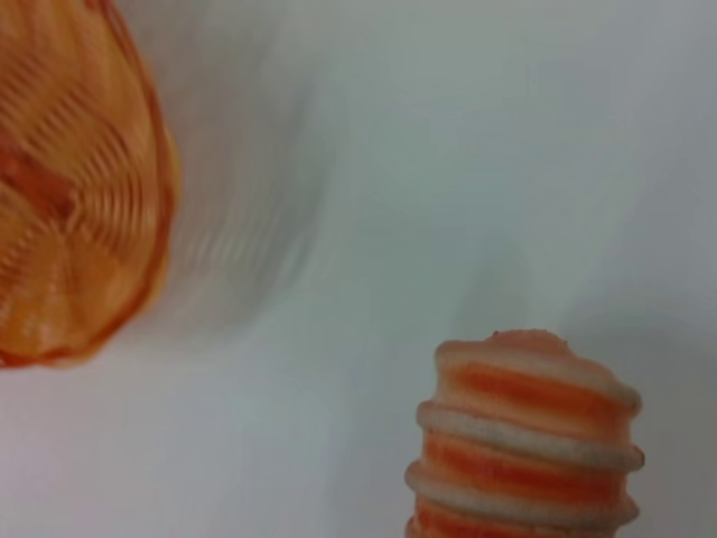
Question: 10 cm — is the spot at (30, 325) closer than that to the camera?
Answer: No.

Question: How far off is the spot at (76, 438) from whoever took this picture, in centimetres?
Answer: 25.4

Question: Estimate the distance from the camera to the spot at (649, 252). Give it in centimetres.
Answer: 23.8

